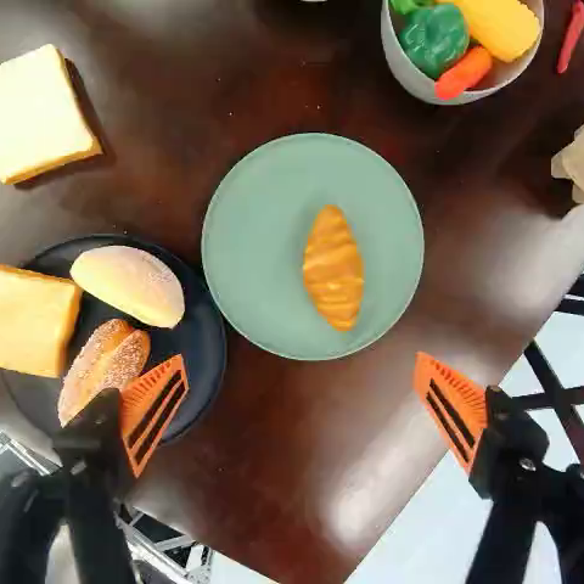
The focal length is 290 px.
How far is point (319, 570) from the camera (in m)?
0.396
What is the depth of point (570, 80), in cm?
34.6
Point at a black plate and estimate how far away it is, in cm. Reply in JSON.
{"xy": [211, 387], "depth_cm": 34.9}
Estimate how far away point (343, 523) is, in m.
0.392
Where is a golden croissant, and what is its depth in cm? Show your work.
Pixel: (333, 267)
Opposite edges: (333, 206), (333, 327)
Apparent size = 327 - 206 = 121 px
Real size ~ 13.7 cm
Depth = focal length * real size / apparent size = 290 * 13.7 / 121 = 32.8 cm
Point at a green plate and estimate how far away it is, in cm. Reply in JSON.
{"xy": [252, 297], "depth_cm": 33.6}
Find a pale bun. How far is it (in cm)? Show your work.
Pixel: (132, 286)
Opposite edges: (118, 308), (147, 252)
Apparent size = sqrt((147 - 118)**2 + (308 - 252)**2) = 63 px
Real size ~ 6.3 cm
Depth = focal length * real size / apparent size = 290 * 6.3 / 63 = 29.0 cm
